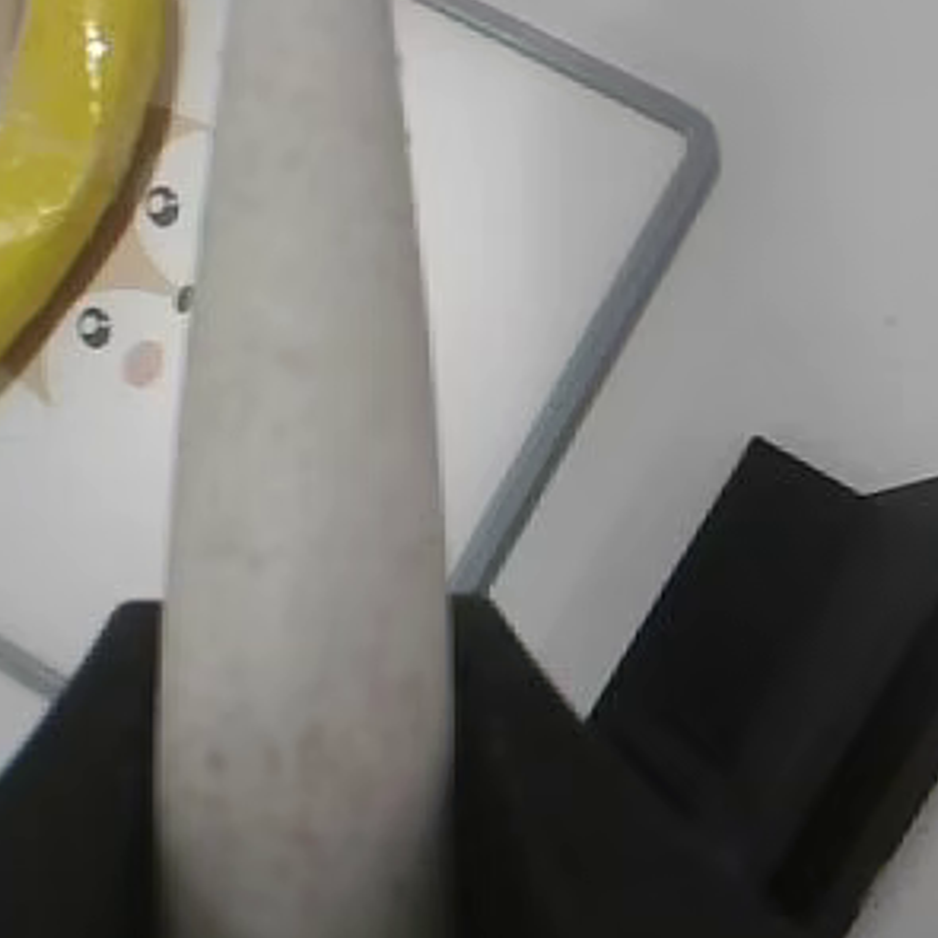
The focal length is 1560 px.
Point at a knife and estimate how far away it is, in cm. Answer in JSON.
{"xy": [303, 173], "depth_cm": 11.7}
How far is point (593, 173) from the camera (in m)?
0.405
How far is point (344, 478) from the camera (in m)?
0.101
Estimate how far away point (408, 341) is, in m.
0.112
